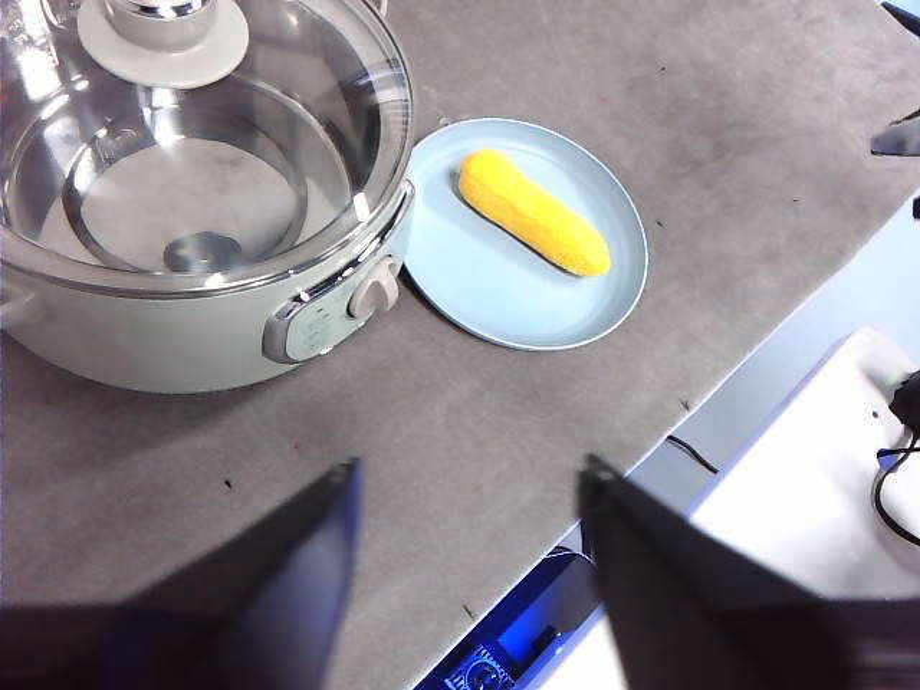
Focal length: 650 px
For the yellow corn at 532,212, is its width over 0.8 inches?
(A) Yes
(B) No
(A) Yes
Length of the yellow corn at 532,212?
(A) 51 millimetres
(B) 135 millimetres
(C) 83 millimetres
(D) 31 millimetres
(B) 135 millimetres
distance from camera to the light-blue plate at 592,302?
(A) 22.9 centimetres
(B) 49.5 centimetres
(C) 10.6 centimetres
(B) 49.5 centimetres
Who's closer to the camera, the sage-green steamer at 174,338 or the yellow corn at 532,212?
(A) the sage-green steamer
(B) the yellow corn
(A) the sage-green steamer
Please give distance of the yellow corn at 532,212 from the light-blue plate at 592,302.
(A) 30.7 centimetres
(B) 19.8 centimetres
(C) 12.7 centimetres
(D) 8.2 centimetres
(D) 8.2 centimetres
